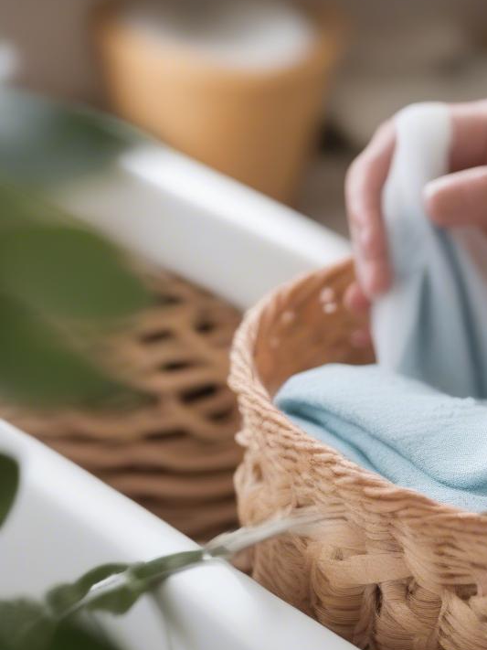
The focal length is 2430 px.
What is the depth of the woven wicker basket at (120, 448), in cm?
99.7
